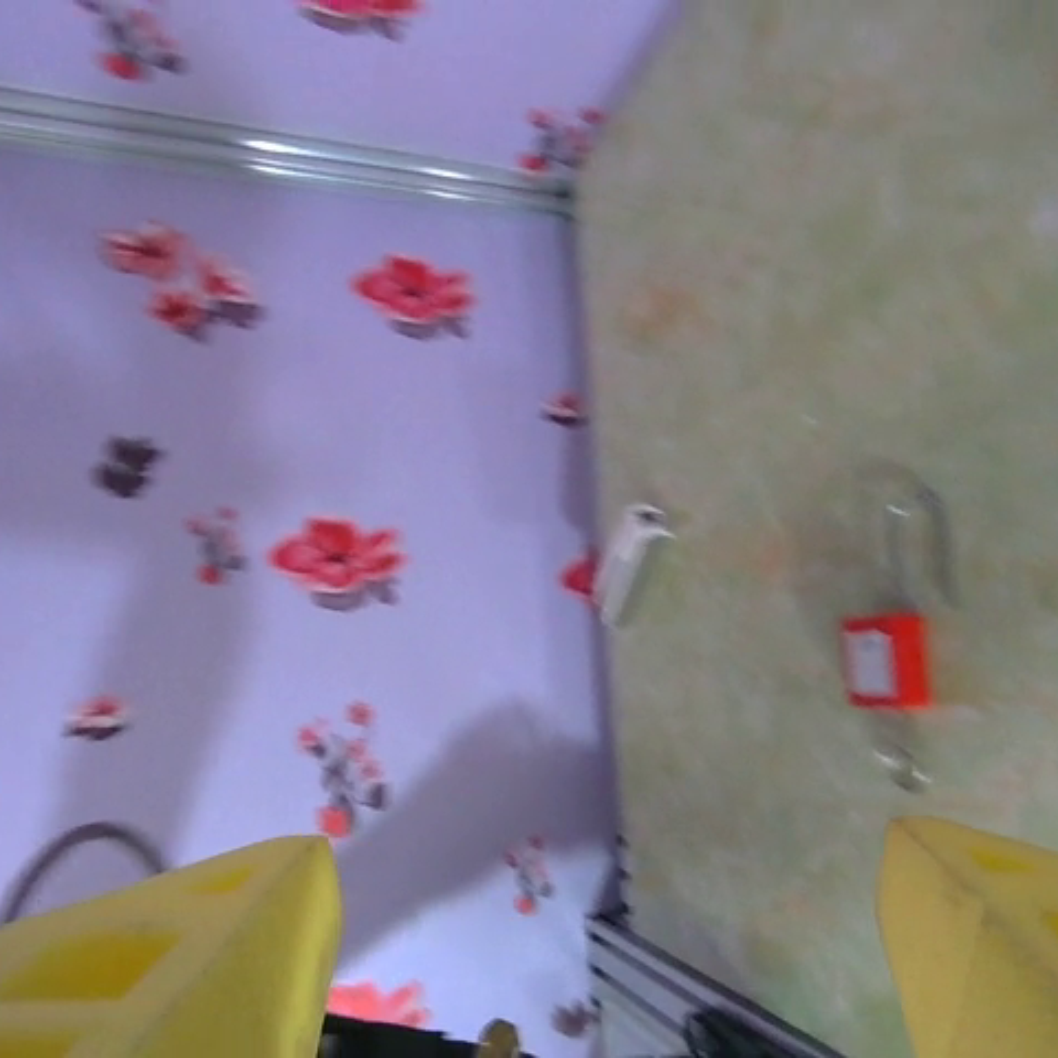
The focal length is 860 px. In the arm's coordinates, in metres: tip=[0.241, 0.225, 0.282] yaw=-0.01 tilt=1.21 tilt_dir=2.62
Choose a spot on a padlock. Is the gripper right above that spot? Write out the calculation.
Padlock: pixel (887, 657)
Where the gripper would land: right of the image
Gap right in the image ≈ -0.243 m
Gap up in the image ≈ -0.013 m
Image right, in the arm's axes = (cos(yaw), sin(yaw)) = (cos(-0.01), sin(-0.01)) = (1.000, -0.010)
Image up, in the arm's axes = (-sin(yaw), cos(yaw)) = (0.010, 1.000)
Move = gap right · image right + gap up · image up = -0.243 · (1.000, -0.010) + (-0.013) · (0.010, 1.000) = (-0.243, -0.011) m
New position = tip + move = (0.241, 0.225) + (-0.243, -0.011) = (-0.002, 0.214) m
Distance to move = √((-0.243)² + (-0.011)²) = 0.243 m
Lined up (within 0.02 m)? 0.243 ≥ 0.02, so no
